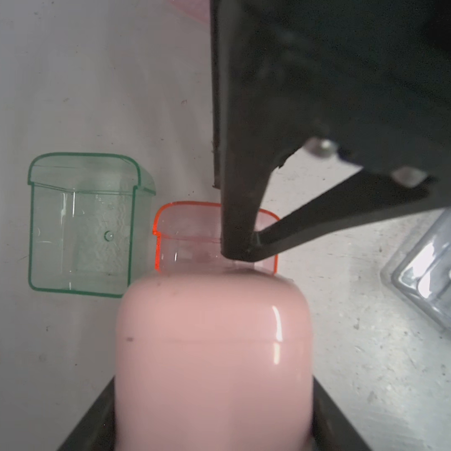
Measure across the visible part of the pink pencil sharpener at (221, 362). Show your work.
True size ~ 5.2 cm
Edges: (115, 362), (312, 362)
Apparent size = 312 - 115 = 197 px
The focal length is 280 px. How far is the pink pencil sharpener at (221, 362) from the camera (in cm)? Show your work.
Distance from the camera = focal length * true size / apparent size = 280 * 5.2 / 197 = 7.4 cm
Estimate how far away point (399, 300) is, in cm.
13.8
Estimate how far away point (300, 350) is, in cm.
7.4
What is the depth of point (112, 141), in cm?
16.6
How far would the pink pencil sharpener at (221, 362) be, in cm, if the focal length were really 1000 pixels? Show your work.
Distance from the camera = focal length * true size / apparent size = 1000 * 5.2 / 197 = 26.4 cm
